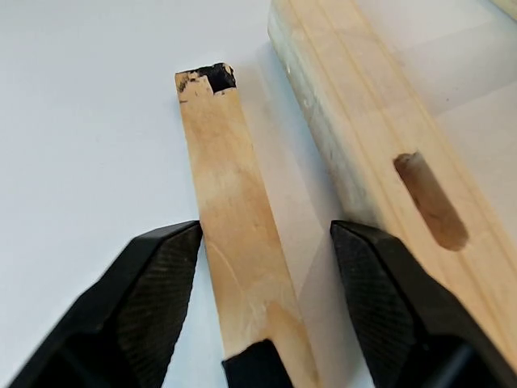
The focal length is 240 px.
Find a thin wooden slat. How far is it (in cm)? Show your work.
Pixel: (255, 298)
Endpoints: (205, 242), (274, 222)
Size in pixels = sqrt((274 - 205)^2 + (242 - 222)^2) = 72 px
Real size ≈ 2.7 cm
Depth = focal length * real size / size in pixels = 240 * 2.7 / 72 = 9.0 cm
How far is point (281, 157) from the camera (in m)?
0.117
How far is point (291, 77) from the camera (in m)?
0.124
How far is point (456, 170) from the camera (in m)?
0.089
